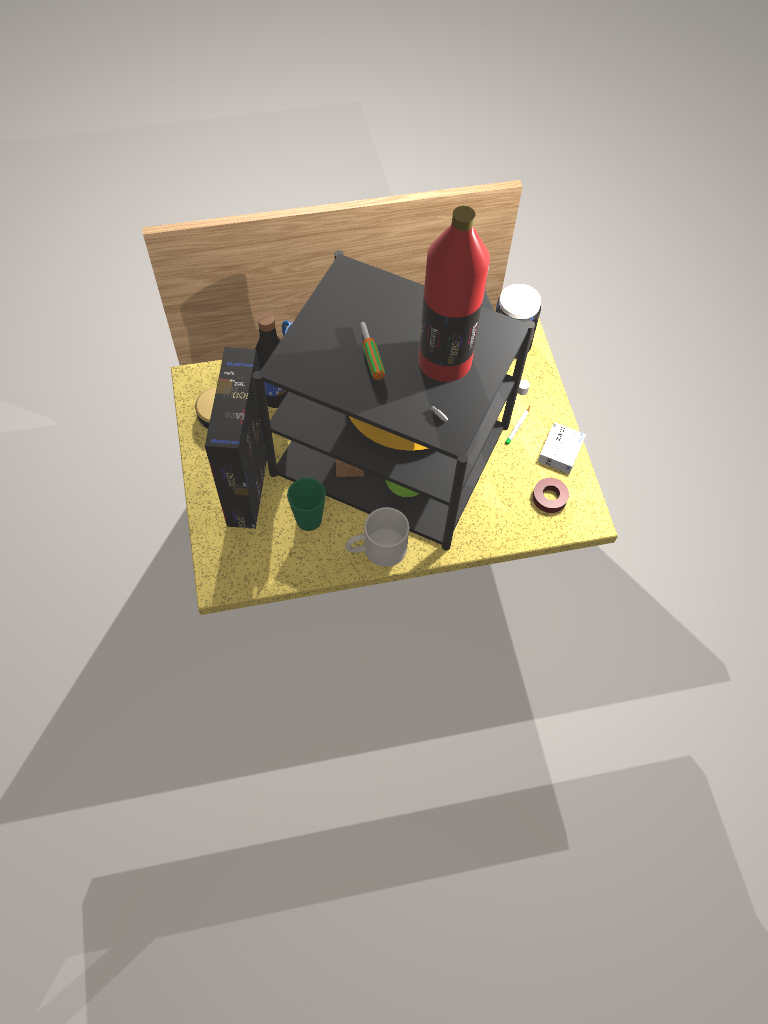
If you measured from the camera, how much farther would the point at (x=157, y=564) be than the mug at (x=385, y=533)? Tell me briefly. 2.8 ft more distance.
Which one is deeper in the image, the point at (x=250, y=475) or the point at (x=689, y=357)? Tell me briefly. The point at (x=689, y=357) is deeper.
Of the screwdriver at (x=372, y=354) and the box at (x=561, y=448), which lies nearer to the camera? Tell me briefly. The screwdriver is closer.
